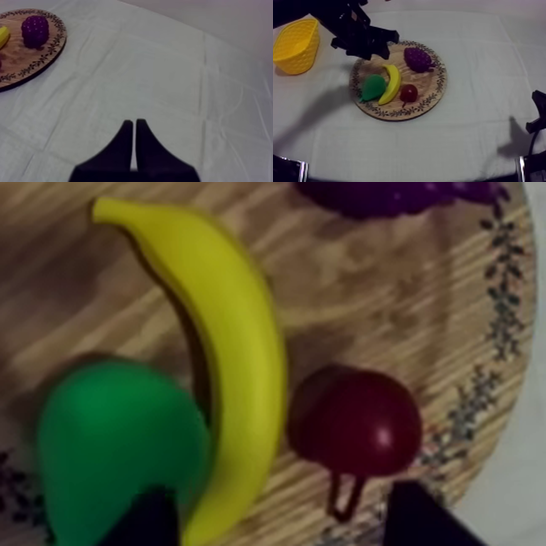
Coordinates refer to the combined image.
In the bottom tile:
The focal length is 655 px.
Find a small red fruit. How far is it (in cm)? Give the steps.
Location: (356, 420)
Opposite edges: (312, 463), (402, 384)
Size in pixels = √((402 − 312)² + (463 − 384)²) = 120 px
Real size ≈ 5.4 cm
Depth = focal length × real size / size in pixels = 655 × 5.4 / 120 = 29.5 cm
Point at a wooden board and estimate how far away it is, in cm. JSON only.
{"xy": [27, 246], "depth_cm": 26.9}
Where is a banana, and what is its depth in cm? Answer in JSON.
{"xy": [220, 383], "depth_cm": 26.4}
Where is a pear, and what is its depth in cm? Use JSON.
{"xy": [115, 449], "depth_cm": 23.4}
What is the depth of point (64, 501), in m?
0.24
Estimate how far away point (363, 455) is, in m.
0.28
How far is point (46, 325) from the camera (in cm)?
27.6
